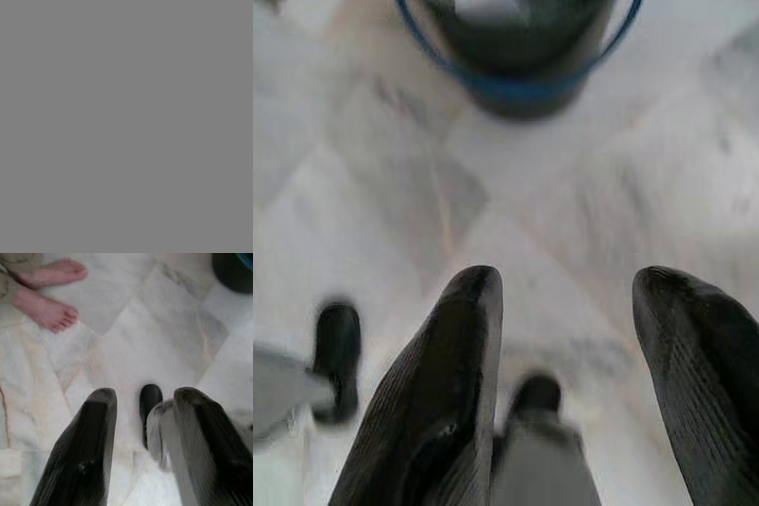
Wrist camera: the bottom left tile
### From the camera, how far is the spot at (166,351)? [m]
Roughly 0.660 meters.

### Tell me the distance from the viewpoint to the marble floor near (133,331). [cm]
Roughly 67.1 centimeters.

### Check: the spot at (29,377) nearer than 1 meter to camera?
Yes.

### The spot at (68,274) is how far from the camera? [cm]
Roughly 67.9 centimeters.

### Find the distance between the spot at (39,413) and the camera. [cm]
Roughly 66.3 centimeters.

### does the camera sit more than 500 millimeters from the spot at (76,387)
Yes.

